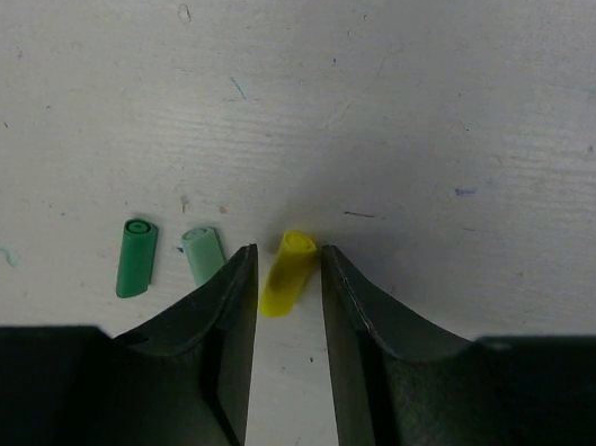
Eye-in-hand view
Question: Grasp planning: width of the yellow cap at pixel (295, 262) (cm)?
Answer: 1.2 centimeters

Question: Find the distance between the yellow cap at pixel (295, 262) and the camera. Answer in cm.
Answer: 14.8 centimeters

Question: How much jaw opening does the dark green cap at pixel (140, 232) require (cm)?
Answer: 1.2 centimeters

